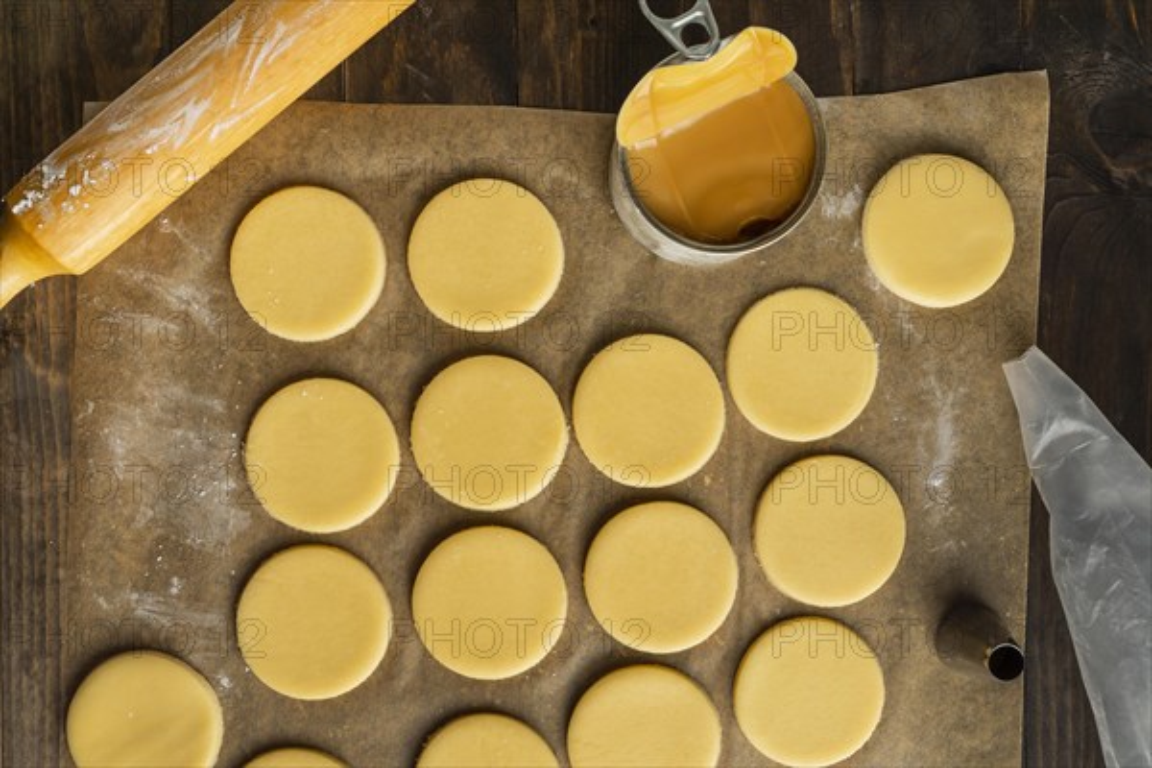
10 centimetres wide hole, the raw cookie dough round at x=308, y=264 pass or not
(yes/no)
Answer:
yes
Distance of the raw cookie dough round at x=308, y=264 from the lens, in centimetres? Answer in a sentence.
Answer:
In camera coordinates, the raw cookie dough round at x=308, y=264 has a depth of 63.0 centimetres.
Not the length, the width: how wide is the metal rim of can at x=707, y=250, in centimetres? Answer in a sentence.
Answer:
From the image, the width of the metal rim of can at x=707, y=250 is estimated at 7.4 centimetres.
